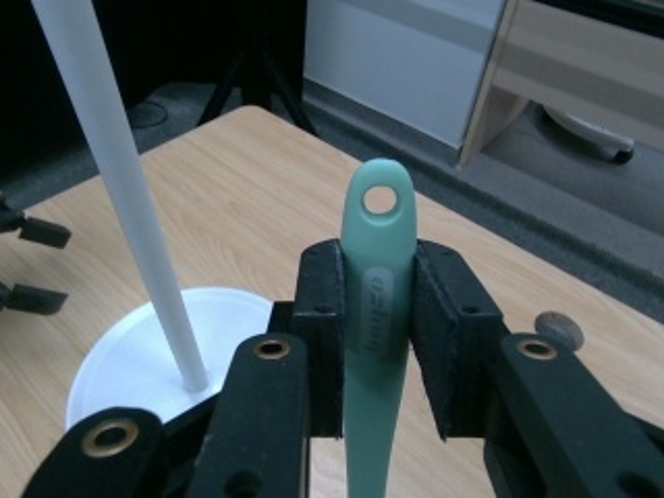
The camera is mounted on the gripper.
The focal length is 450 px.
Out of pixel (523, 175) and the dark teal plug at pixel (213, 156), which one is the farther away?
no dark teal plug in view

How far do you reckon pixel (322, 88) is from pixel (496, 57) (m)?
0.72

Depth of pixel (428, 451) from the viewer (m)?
0.37

